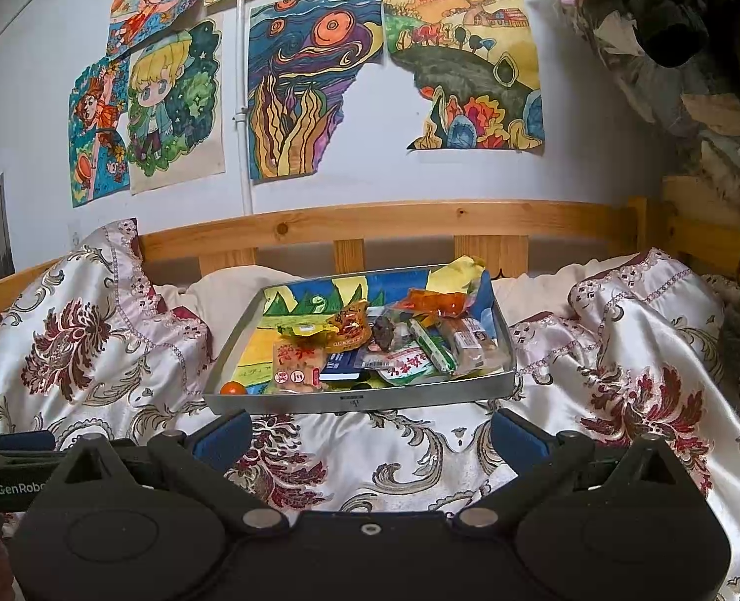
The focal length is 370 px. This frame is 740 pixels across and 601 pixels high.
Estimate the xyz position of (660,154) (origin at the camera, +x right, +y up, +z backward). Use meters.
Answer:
(0.544, 0.287, -0.494)

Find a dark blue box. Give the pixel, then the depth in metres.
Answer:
[345,368], 0.407 metres

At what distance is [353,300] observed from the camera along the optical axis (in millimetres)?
571

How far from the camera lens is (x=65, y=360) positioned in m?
0.360

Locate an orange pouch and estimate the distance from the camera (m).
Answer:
[436, 301], 0.455 m

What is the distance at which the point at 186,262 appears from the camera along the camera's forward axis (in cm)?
64.4

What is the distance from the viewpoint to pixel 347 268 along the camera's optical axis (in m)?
0.598

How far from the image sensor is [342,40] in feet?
1.783

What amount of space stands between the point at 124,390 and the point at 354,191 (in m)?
0.477

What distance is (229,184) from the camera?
25.61 inches

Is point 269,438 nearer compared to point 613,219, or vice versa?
point 269,438

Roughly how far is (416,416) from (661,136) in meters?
0.674

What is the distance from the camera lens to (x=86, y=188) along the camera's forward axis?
0.698 metres

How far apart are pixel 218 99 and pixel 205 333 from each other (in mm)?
455

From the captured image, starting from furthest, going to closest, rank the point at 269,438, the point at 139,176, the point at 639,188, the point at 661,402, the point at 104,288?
the point at 139,176 > the point at 639,188 > the point at 104,288 > the point at 269,438 > the point at 661,402

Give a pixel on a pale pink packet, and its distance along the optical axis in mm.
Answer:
[298,365], 418 mm

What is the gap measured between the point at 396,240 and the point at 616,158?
43.8 cm

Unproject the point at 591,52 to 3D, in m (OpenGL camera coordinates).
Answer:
(0.399, 0.462, -0.467)

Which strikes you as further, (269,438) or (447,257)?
(447,257)

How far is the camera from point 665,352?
25.7 centimetres
